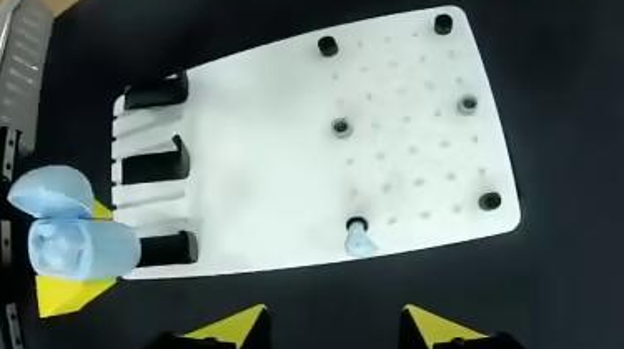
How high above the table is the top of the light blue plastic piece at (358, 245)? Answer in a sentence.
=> It reaches 3.7 cm.
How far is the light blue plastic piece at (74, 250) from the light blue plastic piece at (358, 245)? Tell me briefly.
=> Best guess: 13.3 cm.
